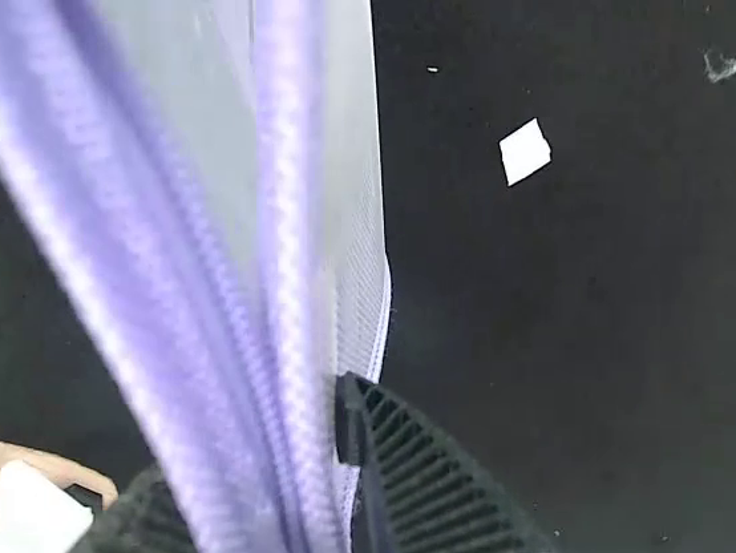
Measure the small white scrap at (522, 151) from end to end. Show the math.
Physical size: about 2.2 cm
Opposite edges: (503, 163), (545, 138)
Apparent size = sqrt((545 - 503)^2 + (163 - 138)^2) = 49 px
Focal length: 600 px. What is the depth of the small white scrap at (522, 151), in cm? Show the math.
Depth = focal length * physical size / apparent size = 600 * 2.2 / 49 = 26.9 cm
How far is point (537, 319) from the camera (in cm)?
28.9
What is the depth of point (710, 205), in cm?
29.7
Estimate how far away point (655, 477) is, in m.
0.329
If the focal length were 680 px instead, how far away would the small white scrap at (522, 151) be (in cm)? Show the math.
Depth = focal length * physical size / apparent size = 680 * 2.2 / 49 = 30.5 cm
